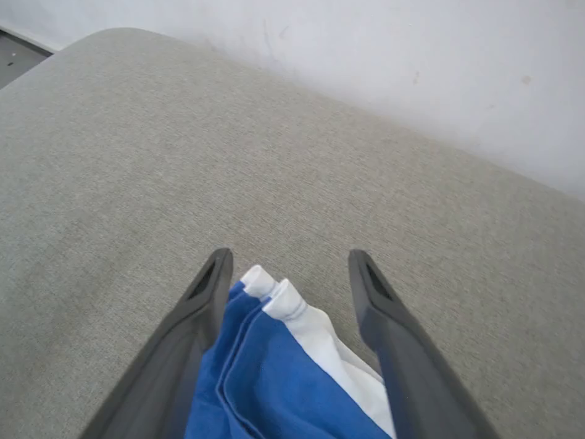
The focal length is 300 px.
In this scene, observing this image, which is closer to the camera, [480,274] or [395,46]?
[480,274]

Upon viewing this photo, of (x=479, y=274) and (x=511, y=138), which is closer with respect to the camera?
(x=479, y=274)

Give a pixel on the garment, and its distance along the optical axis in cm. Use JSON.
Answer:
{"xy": [267, 380], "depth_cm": 18.5}

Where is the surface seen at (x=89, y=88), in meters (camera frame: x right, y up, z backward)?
(-0.272, 0.175, -0.398)

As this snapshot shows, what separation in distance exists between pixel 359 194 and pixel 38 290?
30.2cm

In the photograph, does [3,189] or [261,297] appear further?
[3,189]

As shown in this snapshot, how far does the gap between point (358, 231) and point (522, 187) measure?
0.645 feet

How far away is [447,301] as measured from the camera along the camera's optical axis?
0.246m

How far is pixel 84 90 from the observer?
0.397 meters

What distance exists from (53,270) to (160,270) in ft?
0.328

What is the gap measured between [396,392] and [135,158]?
1.098ft

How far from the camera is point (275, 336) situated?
0.188 metres

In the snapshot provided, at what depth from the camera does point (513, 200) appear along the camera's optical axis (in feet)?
1.013

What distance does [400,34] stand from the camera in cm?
39.2

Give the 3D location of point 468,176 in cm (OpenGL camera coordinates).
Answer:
(18.8, 4.6, -32.6)

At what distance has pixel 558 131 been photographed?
0.370 m

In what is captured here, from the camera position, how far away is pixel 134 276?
0.255m

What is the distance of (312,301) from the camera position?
242 millimetres
